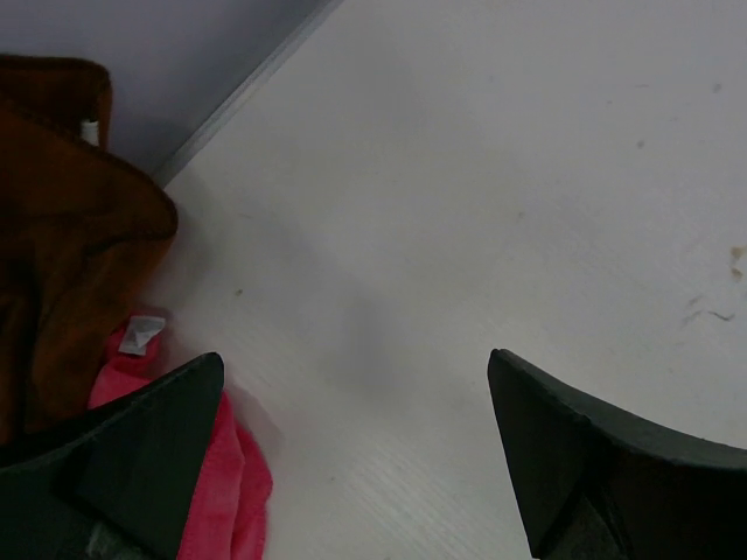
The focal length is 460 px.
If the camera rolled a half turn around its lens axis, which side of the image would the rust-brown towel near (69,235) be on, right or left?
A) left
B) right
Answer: B) right
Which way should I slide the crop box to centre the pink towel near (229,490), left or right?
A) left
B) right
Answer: A) left
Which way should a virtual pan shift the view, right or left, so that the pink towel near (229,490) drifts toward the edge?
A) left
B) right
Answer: B) right
